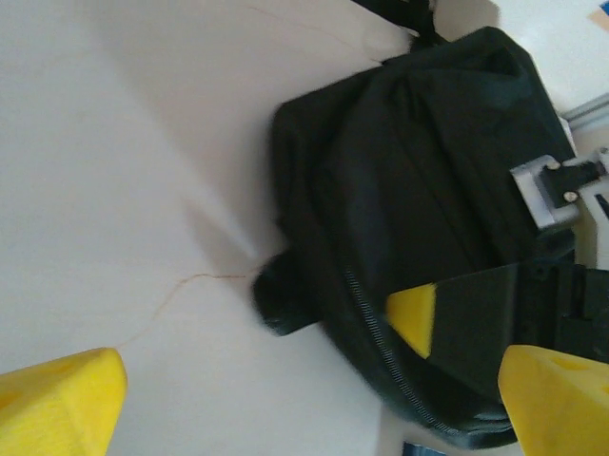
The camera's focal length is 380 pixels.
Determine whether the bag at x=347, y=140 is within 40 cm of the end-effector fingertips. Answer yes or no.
Yes
